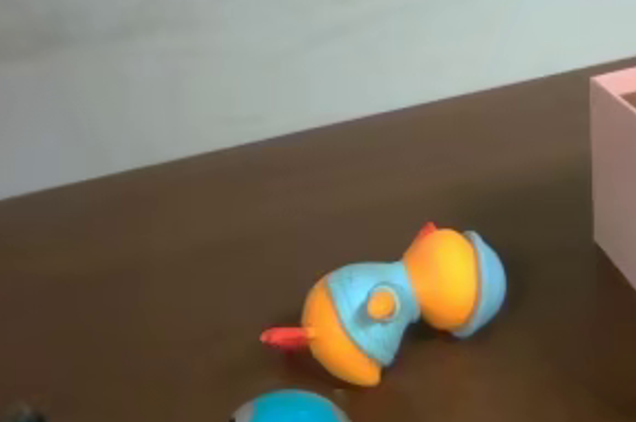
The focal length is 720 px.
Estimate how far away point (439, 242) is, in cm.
35.8
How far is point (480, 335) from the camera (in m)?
0.368
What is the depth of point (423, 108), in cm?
62.8
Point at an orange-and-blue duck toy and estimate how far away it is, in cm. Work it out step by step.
Pixel: (439, 289)
Opposite edges: (312, 350), (493, 255)
Apparent span = sqrt((493 - 312)^2 + (350 - 255)^2) = 204 px
Actual span: about 9.9 cm
Distance from the camera = focal length * actual span / apparent span = 720 * 9.9 / 204 = 34.9 cm
